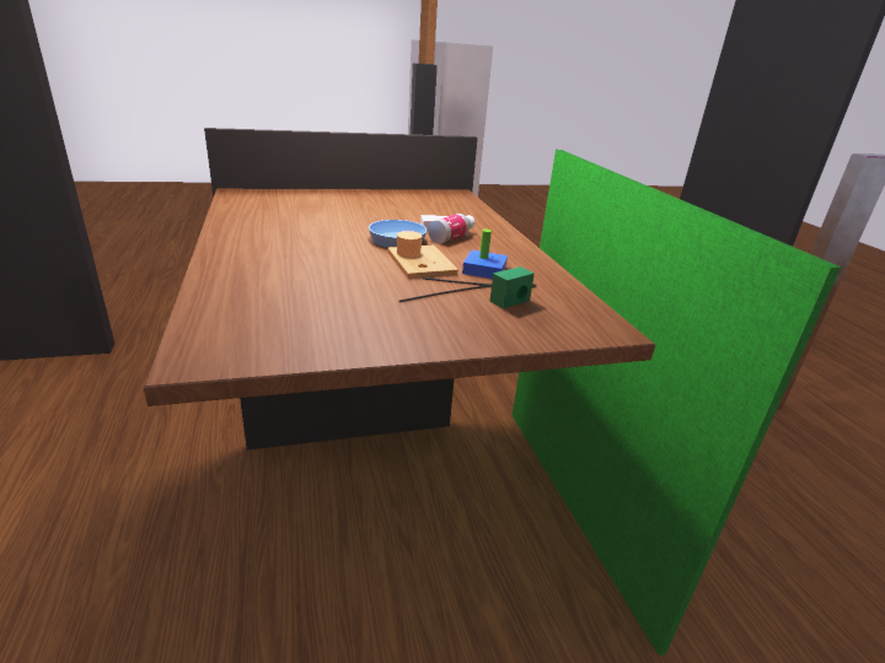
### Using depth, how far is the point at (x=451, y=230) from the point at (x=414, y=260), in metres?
0.155

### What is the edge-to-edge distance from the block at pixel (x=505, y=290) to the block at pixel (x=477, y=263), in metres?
0.062

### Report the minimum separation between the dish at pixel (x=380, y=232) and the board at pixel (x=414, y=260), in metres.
0.011

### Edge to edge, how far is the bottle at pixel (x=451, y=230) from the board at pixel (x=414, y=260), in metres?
0.036

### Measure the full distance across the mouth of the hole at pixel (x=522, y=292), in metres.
0.026

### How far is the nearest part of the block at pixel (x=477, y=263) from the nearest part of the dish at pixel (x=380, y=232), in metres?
0.118

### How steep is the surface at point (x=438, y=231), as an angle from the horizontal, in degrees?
89

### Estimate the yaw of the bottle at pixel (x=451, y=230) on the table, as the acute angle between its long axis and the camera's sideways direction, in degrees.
51

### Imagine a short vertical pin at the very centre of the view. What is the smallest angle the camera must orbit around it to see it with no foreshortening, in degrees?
28

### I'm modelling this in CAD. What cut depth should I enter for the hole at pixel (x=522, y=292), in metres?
0.012

